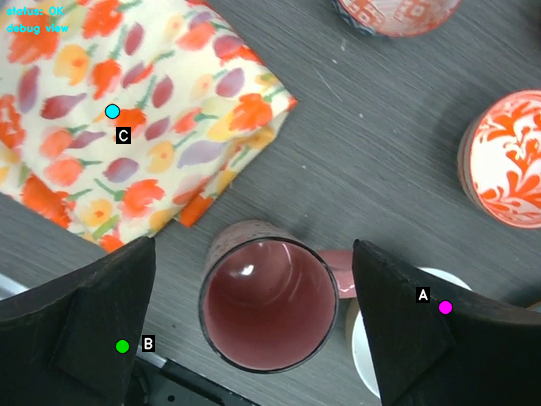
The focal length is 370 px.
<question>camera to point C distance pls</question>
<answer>28.2 centimeters</answer>
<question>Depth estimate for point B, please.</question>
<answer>11.4 centimeters</answer>
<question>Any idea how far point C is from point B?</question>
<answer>21.9 centimeters</answer>
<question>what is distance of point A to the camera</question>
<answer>8.2 centimeters</answer>
